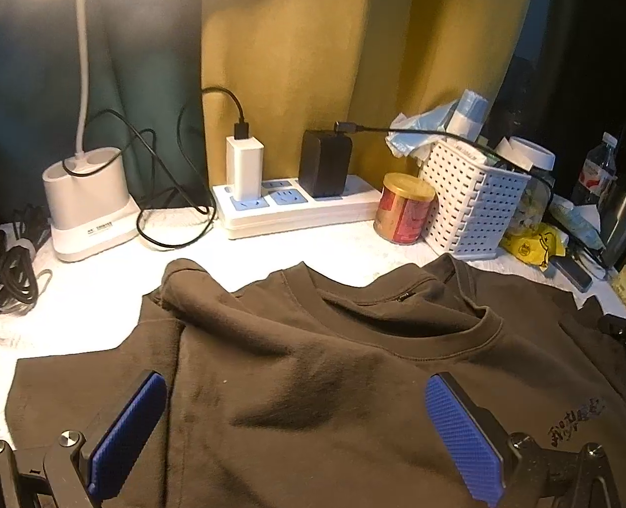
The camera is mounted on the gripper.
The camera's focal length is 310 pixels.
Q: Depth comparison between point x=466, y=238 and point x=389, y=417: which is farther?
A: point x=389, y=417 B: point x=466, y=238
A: B
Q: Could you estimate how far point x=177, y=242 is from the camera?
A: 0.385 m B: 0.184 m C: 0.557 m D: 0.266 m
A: D
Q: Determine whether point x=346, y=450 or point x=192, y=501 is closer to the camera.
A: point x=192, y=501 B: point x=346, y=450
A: A
